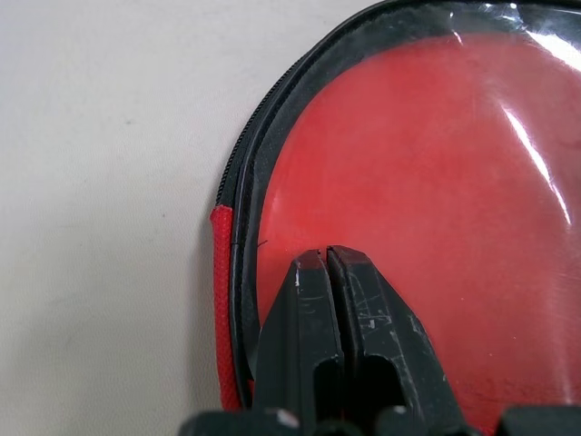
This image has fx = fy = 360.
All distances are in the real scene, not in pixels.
How far is it from pixel x=82, y=146 over to pixel x=255, y=232? Tell me briefly.
Answer:
Best guess: 7.6 centimeters.
Is pixel x=529, y=248 in excess of 7 centimeters from the lens? True or false?
Answer:
True
I wonder if pixel x=99, y=341 is further away from the camera than pixel x=350, y=290. True or false?
Answer:
True
Could you estimate how far pixel x=492, y=262 is from the camera? Tell me briefly.
Answer:
Approximately 11.3 centimeters.
Given 5 centimeters, is pixel x=82, y=146 nearer the camera than that? True or false?
Answer:
False
